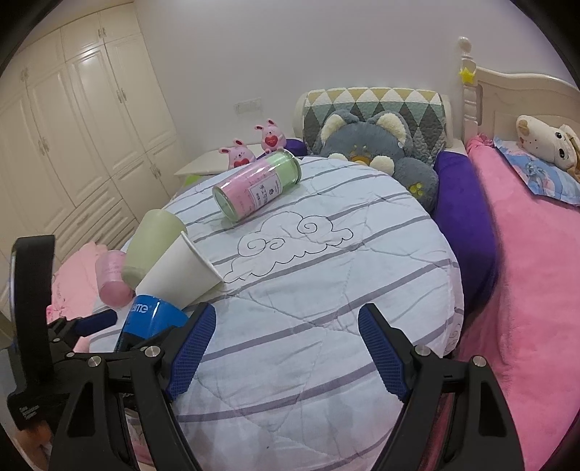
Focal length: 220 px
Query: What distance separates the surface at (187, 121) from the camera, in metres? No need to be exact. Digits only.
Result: 1.61
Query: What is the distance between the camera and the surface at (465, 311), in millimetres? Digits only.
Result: 428
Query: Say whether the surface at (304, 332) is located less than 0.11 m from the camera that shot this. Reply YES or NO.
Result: NO.
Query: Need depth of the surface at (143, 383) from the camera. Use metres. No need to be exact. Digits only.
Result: 0.05
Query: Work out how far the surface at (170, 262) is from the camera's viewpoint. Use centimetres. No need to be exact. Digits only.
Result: 21
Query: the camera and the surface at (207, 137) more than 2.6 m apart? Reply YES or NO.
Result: NO.
